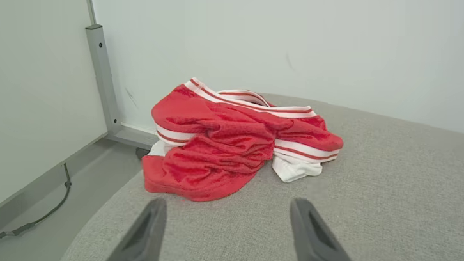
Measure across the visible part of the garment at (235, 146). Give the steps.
Actual size ≈ 18.8 cm
Endpoints: (157, 132), (321, 163)
Size in the image = sqrt((321 - 157)^2 + (163 - 132)^2) = 167 px
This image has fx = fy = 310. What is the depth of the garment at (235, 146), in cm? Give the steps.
Depth = focal length * actual size / size in the image = 310 * 18.8 / 167 = 34.9 cm
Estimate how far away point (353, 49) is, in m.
0.631
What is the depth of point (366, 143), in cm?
41.7
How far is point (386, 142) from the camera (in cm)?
42.2
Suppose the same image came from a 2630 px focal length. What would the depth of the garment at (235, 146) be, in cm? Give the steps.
Depth = focal length * actual size / size in the image = 2630 * 18.8 / 167 = 296.1 cm
